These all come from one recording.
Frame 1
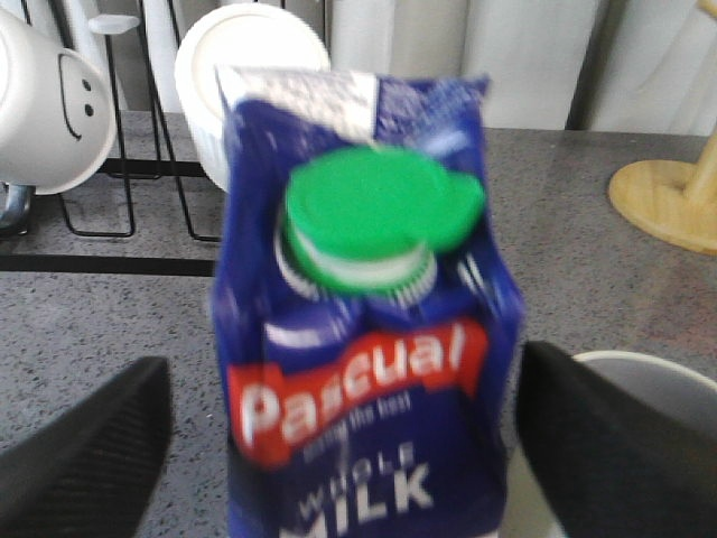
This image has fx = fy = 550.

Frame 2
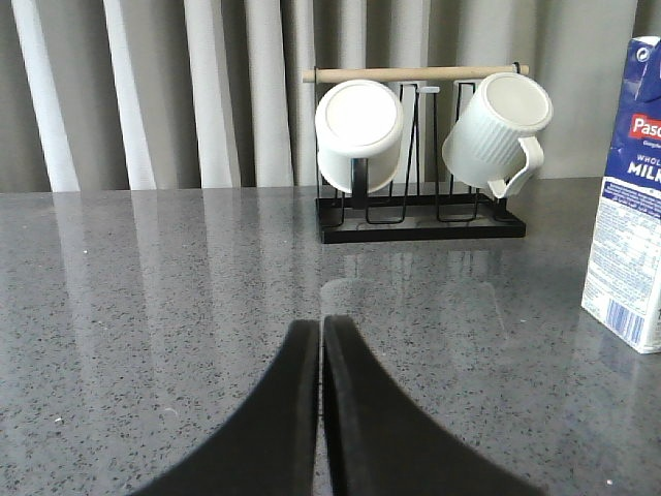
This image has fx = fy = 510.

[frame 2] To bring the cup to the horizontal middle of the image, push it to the left.
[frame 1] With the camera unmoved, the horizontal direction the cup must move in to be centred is right.
